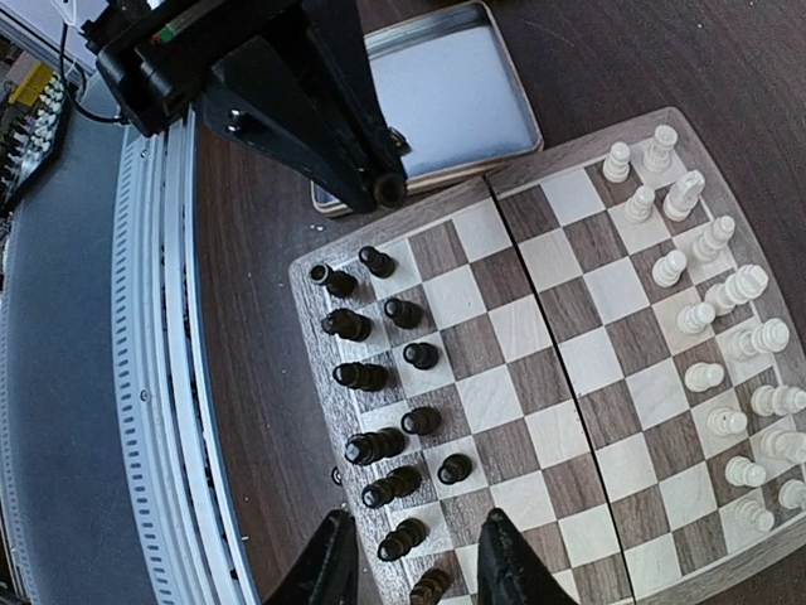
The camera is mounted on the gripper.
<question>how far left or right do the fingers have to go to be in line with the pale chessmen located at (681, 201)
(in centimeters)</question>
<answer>Something like 14 cm to the right.</answer>
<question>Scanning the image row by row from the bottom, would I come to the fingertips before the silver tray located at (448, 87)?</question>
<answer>Yes.</answer>
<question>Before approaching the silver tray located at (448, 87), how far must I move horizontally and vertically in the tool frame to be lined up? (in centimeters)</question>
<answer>Move 3 cm to the right and 12 cm up.</answer>
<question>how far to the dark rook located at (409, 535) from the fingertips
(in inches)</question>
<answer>Distance is 5 in.</answer>
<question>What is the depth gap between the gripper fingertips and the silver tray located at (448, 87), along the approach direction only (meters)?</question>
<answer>About 0.28 m, forward only.</answer>
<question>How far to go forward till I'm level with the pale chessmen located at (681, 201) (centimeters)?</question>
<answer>The pale chessmen located at (681, 201): 13 cm.</answer>
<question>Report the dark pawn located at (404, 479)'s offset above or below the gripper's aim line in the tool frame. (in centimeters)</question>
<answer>For the arm to point straight at the dark pawn located at (404, 479), its up/down shift in the tool frame is 9 cm down.</answer>
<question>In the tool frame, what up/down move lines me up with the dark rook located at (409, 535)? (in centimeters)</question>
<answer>For the arm to point straight at the dark rook located at (409, 535), its up/down shift in gripper coordinates is 11 cm down.</answer>
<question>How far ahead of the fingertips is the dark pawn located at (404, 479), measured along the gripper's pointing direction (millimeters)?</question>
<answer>Approximately 99 mm.</answer>
